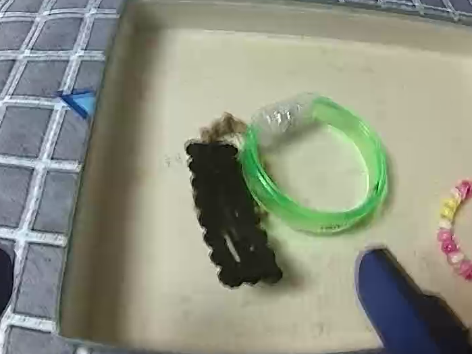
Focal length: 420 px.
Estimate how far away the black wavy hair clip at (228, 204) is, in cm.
19.2
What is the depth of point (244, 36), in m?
0.278
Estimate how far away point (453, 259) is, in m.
0.176
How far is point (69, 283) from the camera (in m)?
0.151
